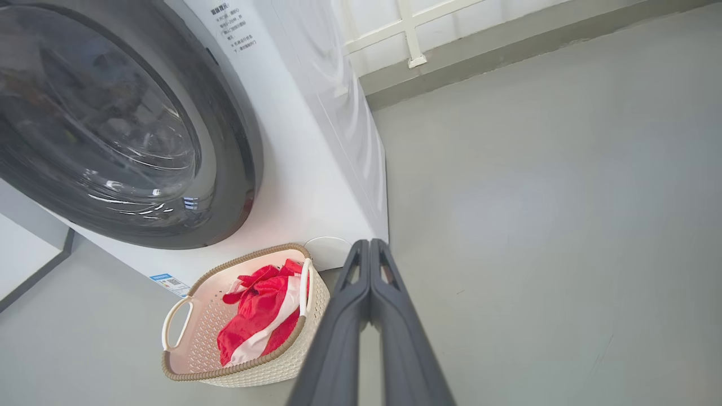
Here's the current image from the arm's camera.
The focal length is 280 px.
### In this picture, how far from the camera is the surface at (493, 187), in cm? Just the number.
57.5

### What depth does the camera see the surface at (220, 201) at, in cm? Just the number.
39.3

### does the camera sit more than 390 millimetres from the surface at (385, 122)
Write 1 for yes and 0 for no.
1

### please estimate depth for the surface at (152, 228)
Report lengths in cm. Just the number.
44.8

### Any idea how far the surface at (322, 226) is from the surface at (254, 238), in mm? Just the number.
136

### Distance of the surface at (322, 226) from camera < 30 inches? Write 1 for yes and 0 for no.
1

